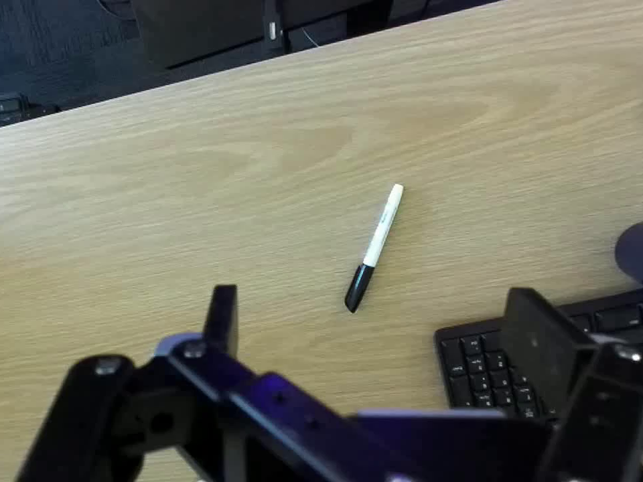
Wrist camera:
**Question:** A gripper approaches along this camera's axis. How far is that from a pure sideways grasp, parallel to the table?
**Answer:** Around 80°

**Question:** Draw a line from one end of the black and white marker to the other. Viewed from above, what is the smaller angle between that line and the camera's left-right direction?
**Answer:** Around 68°

